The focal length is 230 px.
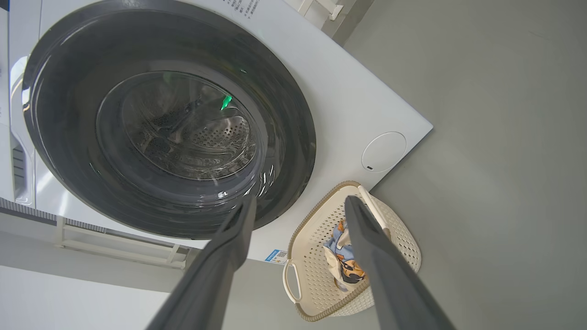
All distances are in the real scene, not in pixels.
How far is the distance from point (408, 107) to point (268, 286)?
0.777 meters

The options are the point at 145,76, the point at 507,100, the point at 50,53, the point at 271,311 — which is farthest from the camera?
the point at 271,311

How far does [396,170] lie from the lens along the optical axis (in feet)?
1.856

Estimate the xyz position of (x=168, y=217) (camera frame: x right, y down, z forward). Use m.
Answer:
(-0.281, 0.119, 0.508)

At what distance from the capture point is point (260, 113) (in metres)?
0.393

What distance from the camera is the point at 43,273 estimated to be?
1084mm

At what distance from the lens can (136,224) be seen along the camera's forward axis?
1.596 feet

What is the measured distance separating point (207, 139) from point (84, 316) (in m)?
1.404

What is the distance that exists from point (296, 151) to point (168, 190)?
311 mm

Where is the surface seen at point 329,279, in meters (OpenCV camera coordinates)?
(0.093, 0.294, 0.579)

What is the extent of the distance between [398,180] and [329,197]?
172 millimetres

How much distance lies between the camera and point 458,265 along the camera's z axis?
1.247 ft

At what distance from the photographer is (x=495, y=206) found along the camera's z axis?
14.42 inches

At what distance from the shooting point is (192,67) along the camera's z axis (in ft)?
1.113

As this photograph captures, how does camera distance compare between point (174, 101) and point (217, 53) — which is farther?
point (174, 101)

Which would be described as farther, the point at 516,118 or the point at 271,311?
the point at 271,311

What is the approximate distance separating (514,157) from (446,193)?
0.401 feet

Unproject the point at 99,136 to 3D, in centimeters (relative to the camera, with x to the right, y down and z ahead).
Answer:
(-35.2, -5.1, 40.2)

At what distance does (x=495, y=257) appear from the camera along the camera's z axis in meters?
0.342

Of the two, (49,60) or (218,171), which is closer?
(49,60)

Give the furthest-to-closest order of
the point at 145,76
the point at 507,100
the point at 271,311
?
the point at 271,311
the point at 507,100
the point at 145,76

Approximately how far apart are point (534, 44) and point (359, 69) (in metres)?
0.336

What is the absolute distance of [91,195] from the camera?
43.5 cm
